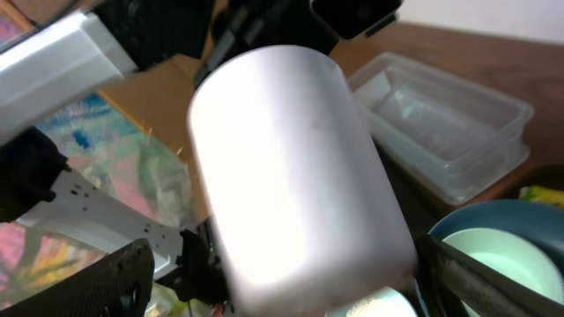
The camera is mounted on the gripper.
(1) does the camera sit more than 0.6 metres from the blue bowl at (480, 224)
Solution: nope
(2) Could you estimate how far the cup at (291, 167) is from the camera? I need it in meters.
Solution: 0.088 metres
(3) Does the surface at (243, 82) lie farther from the camera than the surface at (66, 222)?
Solution: nope
(4) i need the depth for the surface at (250, 90)
I need it in meters.
Solution: 0.100 metres
(5) At what distance from the camera does the surface at (100, 62) appear? I need it in meters.
Solution: 0.221 metres
